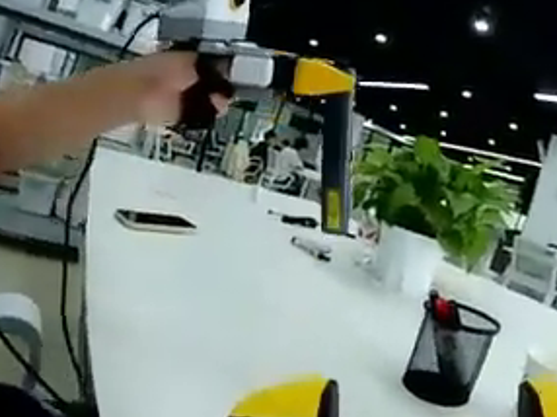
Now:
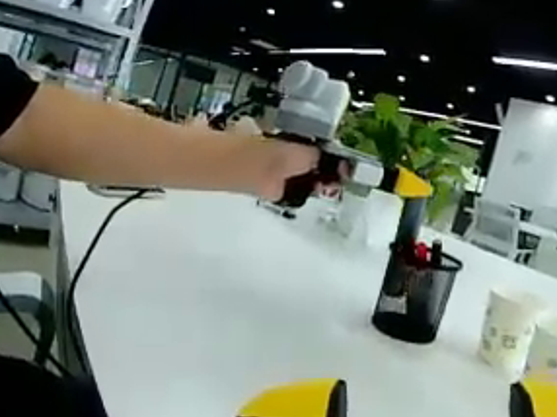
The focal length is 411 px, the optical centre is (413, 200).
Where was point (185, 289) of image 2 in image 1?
[194, 325]
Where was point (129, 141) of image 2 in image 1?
moved
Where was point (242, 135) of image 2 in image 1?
moved
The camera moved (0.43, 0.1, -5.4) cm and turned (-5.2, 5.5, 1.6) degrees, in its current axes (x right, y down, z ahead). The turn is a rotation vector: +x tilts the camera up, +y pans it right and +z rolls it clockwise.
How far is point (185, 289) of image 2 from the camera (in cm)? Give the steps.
Match in image 1: (194, 325)
Lens distortion: too large to triangulate
Depth ~ 38.6 cm
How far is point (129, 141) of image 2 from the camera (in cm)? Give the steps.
Match in image 1: it moved, so can't triangulate
Depth ~ 31.7 cm
